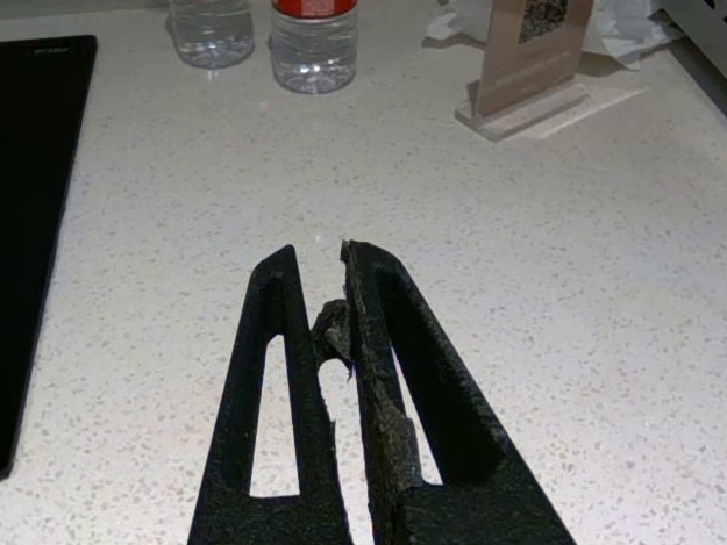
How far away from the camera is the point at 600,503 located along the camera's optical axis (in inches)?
13.79

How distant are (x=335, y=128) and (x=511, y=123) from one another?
12.5 cm

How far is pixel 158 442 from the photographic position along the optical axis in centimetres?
35.8

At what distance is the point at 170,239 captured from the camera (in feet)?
1.51

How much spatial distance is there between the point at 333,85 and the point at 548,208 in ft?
0.64

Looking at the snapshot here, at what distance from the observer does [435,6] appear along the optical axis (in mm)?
682

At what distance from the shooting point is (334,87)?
58.3cm

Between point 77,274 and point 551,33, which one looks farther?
point 551,33

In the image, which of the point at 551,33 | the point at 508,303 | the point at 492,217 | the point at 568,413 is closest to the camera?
the point at 568,413

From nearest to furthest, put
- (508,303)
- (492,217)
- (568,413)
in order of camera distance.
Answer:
(568,413) < (508,303) < (492,217)

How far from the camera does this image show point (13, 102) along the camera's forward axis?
0.55 metres

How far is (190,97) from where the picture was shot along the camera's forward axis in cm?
57.4

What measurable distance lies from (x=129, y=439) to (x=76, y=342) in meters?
0.07

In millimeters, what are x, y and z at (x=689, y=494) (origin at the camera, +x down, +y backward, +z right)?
(101, -356, 147)

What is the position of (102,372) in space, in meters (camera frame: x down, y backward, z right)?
(0.053, -0.386, -0.139)

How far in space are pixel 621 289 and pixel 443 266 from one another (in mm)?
100

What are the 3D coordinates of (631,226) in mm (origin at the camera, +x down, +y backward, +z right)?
(-28, -483, 163)

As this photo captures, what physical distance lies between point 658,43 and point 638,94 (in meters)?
0.06

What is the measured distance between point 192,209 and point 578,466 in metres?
0.28

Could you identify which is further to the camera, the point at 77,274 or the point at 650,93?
the point at 650,93

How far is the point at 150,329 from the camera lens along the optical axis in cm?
40.8

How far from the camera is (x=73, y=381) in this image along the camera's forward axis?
0.38 m
